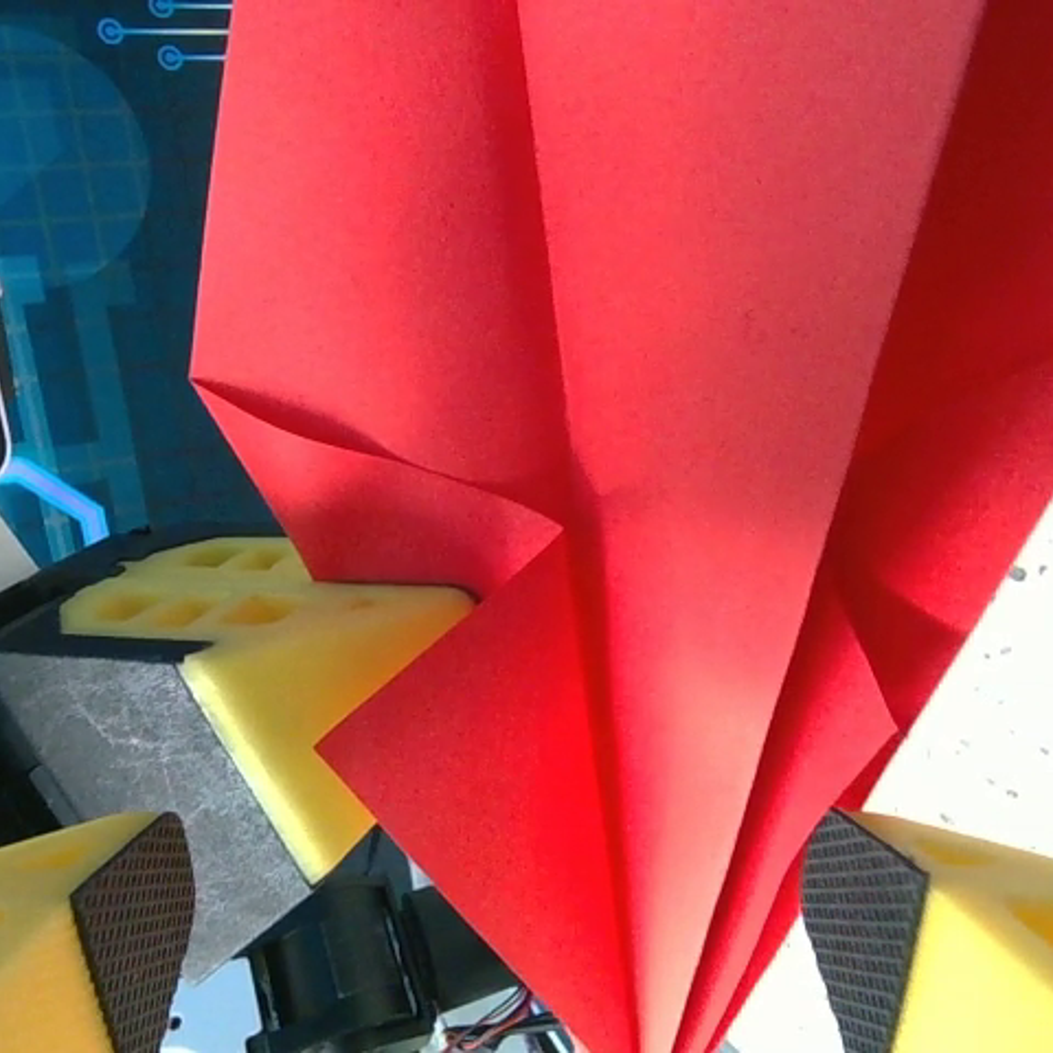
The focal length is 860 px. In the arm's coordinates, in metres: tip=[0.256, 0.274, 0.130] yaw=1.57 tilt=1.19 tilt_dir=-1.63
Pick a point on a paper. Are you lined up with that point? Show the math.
Paper: at (646, 323)
Where the gripper would land, going straight down: (717, 787)
Gap right in the image ~ -0.012 m
Gap up in the image ~ 0.053 m
Image right, in the arm's axes = (cos(yaw), sin(yaw)) = (cos(1.57), sin(1.57)) = (0.001, 1.000)
Image up, in the arm's axes = (-sin(yaw), cos(yaw)) = (-1.000, 0.001)
Move = gap right * image right + gap up * image up = -0.012 * (0.001, 1.000) + 0.053 * (-1.000, 0.001) = (-0.053, -0.012) m
Goal = tip + move = (0.256, 0.274) + (-0.053, -0.012) = (0.203, 0.262) m
Distance to move = sqrt((-0.053)**2 + (-0.012)**2) = 0.054 m
Lined up (within 0.02 m)? 0.054 >= 0.02, so no
